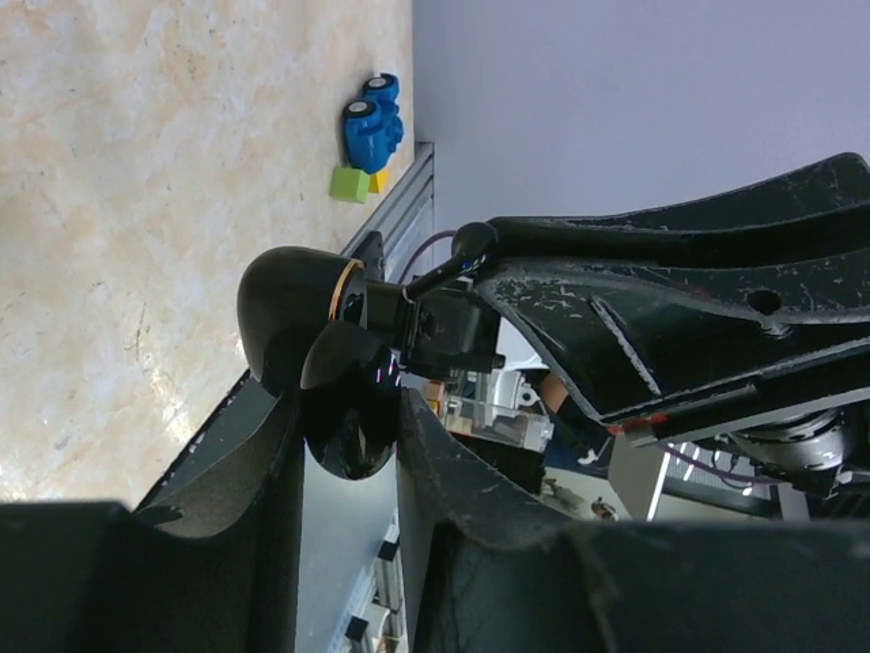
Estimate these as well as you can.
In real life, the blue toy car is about 85 mm long.
